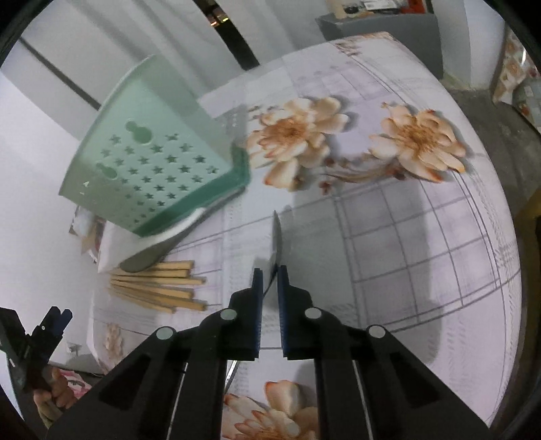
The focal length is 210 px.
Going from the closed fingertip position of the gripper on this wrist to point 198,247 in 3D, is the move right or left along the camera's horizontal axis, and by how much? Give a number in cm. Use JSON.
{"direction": "left", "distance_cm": 6.9}

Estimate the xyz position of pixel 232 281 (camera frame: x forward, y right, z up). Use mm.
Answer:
(160, -29, -46)

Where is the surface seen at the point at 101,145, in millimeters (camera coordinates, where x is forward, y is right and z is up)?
(120, -137, 64)

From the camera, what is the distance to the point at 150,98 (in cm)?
10.4

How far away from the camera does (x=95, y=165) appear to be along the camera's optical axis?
13.5cm

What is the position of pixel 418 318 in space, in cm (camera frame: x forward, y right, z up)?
(8.6, 8.6, -5.4)

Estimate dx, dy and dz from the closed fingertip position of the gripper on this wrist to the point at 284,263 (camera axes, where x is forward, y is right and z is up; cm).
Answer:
(1.5, 1.1, 0.8)

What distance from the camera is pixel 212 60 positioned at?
0.807 m

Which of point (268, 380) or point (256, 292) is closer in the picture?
point (256, 292)

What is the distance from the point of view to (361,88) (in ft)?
0.589

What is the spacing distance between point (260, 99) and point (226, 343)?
0.298 meters

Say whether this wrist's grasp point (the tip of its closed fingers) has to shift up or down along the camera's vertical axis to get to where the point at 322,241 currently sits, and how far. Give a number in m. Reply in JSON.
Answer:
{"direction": "up", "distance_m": 0.024}

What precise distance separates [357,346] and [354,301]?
54 mm

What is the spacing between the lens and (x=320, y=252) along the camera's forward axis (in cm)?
13.5

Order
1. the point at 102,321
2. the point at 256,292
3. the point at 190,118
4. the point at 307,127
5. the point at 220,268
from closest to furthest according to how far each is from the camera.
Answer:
the point at 256,292
the point at 190,118
the point at 220,268
the point at 307,127
the point at 102,321

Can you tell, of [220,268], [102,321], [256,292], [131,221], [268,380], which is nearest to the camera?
[256,292]

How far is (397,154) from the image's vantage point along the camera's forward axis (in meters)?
0.132

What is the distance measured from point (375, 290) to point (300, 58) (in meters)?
0.376

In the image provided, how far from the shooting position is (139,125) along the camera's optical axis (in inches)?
4.66

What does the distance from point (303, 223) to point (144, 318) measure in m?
0.211

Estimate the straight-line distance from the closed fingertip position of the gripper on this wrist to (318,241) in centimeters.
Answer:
4.2

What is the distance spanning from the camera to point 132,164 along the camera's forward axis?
0.148 meters

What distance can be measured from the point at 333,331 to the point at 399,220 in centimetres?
9.0

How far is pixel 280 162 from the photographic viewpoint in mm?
188

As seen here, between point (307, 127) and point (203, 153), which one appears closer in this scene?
point (203, 153)

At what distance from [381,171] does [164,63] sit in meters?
0.192
